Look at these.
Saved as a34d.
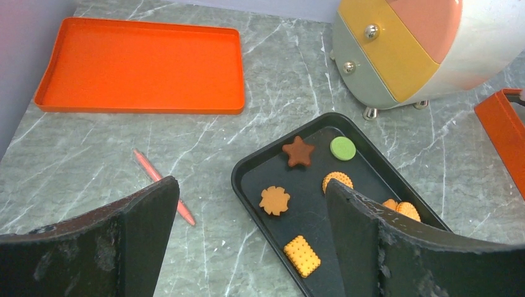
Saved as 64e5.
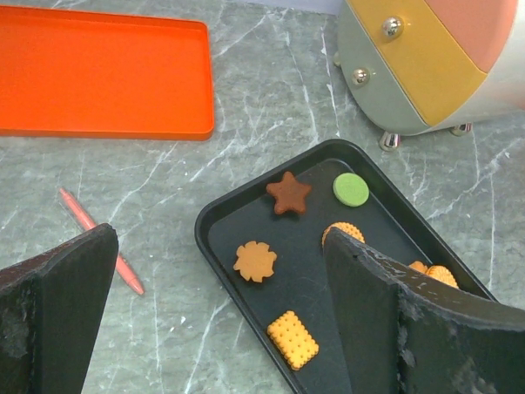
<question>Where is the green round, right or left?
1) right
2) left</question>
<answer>1</answer>
